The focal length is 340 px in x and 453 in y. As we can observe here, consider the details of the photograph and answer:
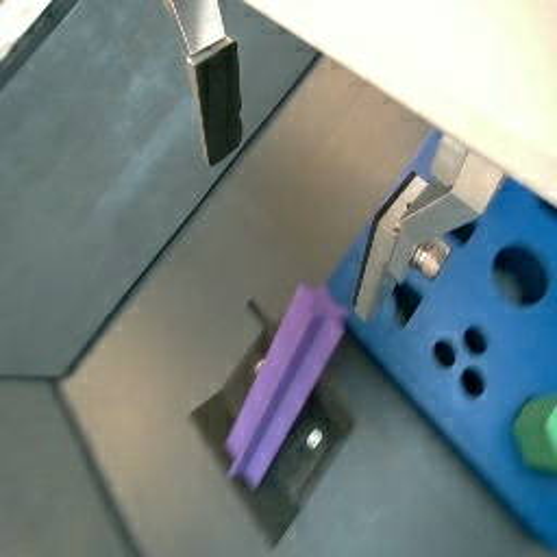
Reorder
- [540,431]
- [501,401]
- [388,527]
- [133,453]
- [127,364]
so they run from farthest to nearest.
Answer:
[127,364], [133,453], [388,527], [501,401], [540,431]

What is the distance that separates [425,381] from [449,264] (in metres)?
0.083

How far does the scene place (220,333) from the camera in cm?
38.6

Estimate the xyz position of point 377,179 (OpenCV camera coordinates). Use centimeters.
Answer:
(12.1, -8.6, 39.0)

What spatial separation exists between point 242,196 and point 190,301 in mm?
116

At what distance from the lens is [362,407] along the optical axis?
1.098ft

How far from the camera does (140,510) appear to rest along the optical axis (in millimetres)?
357

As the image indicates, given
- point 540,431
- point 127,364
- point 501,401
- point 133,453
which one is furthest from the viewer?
point 127,364

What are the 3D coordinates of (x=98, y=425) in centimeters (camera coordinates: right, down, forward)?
(-20.1, 12.8, 39.1)

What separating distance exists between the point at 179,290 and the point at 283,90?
0.235 m

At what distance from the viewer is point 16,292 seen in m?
0.383

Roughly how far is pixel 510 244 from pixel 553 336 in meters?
0.065

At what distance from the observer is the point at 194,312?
400 millimetres

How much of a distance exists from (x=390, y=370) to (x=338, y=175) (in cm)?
18.9

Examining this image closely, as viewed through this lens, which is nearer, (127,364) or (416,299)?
(416,299)

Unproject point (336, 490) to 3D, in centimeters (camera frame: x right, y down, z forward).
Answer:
(6.1, 15.2, 32.2)

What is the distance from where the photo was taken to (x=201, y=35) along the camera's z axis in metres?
0.135

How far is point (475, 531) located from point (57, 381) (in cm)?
46.5

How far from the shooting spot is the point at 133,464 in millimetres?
371

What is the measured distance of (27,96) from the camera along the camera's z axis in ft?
1.174

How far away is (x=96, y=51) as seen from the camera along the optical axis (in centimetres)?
36.9

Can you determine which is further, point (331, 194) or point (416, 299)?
point (331, 194)
